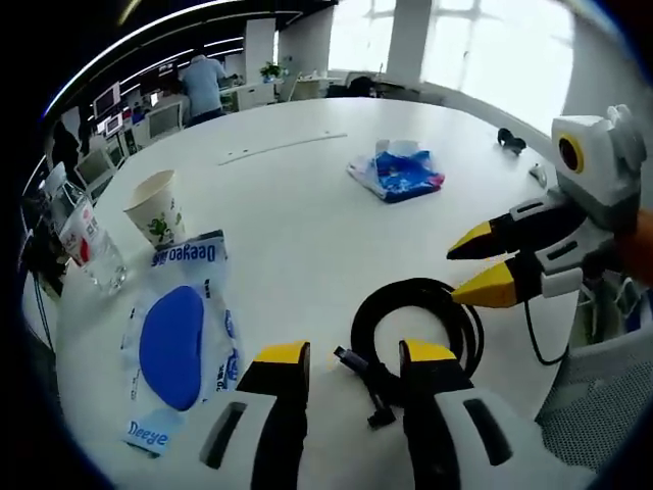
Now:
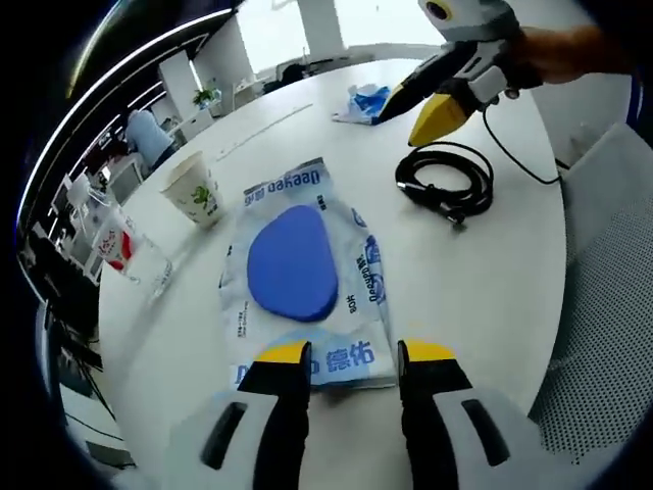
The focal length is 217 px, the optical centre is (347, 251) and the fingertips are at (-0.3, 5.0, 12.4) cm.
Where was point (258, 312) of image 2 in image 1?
[144, 384]
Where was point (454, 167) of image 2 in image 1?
[438, 319]
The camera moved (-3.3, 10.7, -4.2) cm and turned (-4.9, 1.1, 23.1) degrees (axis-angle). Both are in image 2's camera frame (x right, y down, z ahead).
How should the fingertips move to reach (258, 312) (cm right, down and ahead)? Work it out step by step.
Match in image 1: (144, 384)
Lens distortion: too large to triangulate
Depth ≈ 15.5 cm
Right of the camera ≈ -6.9 cm
Down from the camera ≈ 4.8 cm
From the fingertips = (right, down, depth) − fingertips = (-6.9, 4.8, 15.5) − (-0.3, 5.0, 12.4) = (-6.6, -0.2, 3.1) cm
Between the fingers? no
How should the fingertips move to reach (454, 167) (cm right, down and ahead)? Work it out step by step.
Match in image 1: (438, 319)
Lens distortion: too large to triangulate
Depth ≈ 21.7 cm
Right of the camera ≈ 12.6 cm
Down from the camera ≈ -9.8 cm
From the fingertips = (right, down, depth) − fingertips = (12.6, -9.8, 21.7) − (-0.3, 5.0, 12.4) = (12.9, -14.8, 9.3) cm
Between the fingers? no
